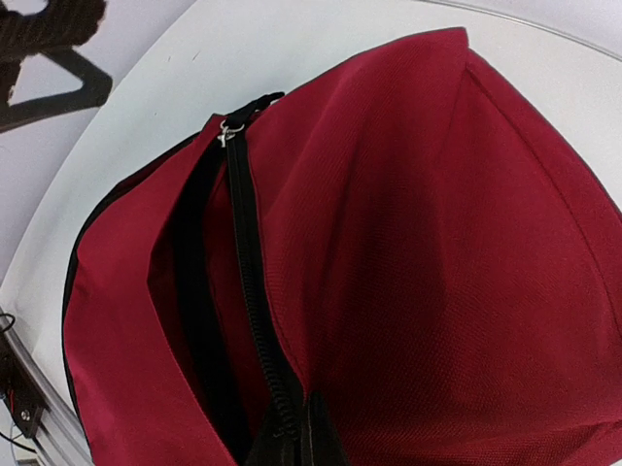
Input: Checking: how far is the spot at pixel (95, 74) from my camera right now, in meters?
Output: 0.129 meters
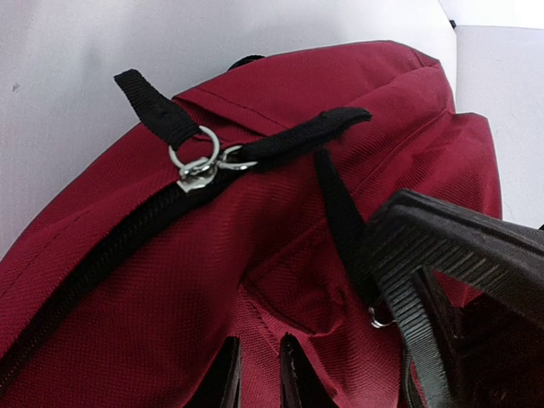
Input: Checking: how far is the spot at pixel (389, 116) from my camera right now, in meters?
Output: 0.118 meters
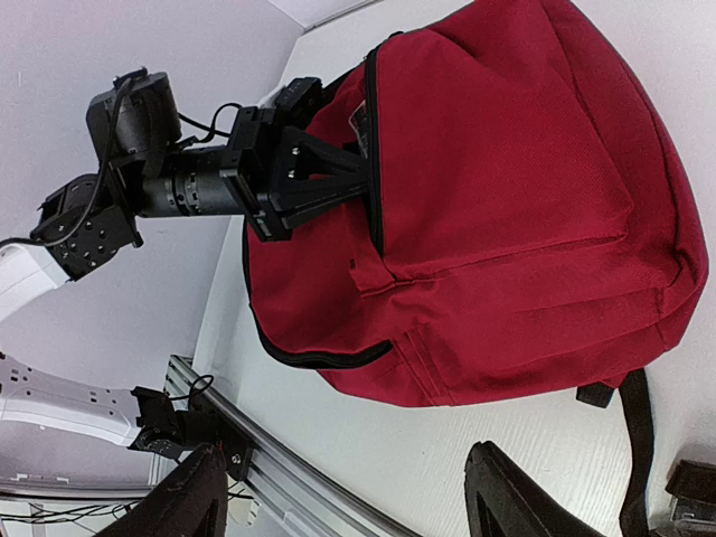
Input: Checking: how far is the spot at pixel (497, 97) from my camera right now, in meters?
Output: 0.186 meters
